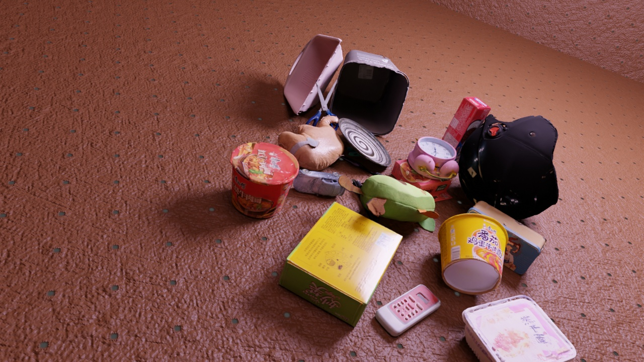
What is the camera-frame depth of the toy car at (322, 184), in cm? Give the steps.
Edge pixels: (292, 184), (344, 189)
Real size parallel to the image plane ≈ 11.7 cm
Size in the image = sqrt((344 - 292)^2 + (189 - 184)^2) = 52 px
Focal length ≈ 460 px
Distance from the camera = focal length * real size / size in the image = 460 * 11.7 / 52 = 103.5 cm
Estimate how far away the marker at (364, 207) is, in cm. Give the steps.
Edge pixels: (354, 179), (373, 220)
Real size parallel to the image plane ≈ 10.3 cm
Size in the image = sqrt((373 - 354)^2 + (220 - 179)^2) = 45 px
Distance from the camera = focal length * real size / size in the image = 460 * 10.3 / 45 = 105.3 cm
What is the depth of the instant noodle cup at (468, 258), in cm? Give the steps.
Edge pixels: (472, 213), (472, 294)
Real size parallel to the image plane ≈ 16.2 cm
Size in the image = 294 - 213 = 81 px
Distance from the camera = focal length * real size / size in the image = 460 * 16.2 / 81 = 92.0 cm
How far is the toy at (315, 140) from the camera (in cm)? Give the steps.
Edge pixels: (278, 141), (338, 120)
Real size parallel to the image plane ≈ 16.0 cm
Size in the image = sqrt((338 - 278)^2 + (141 - 120)^2) = 64 px
Distance from the camera = focal length * real size / size in the image = 460 * 16.0 / 64 = 115.0 cm
